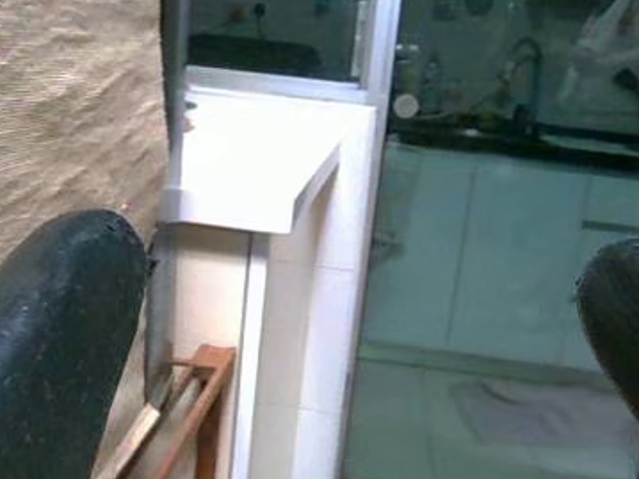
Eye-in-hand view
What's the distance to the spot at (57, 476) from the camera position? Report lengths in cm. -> Approximately 7.3 cm.
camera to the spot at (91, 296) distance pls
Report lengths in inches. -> That's 3.2 in.
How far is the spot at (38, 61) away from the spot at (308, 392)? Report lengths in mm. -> It comes to 910 mm.
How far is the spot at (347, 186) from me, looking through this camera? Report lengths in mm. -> Close to 1091 mm.
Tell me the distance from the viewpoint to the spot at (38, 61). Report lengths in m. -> 0.313 m from the camera.
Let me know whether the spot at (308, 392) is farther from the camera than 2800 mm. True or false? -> false
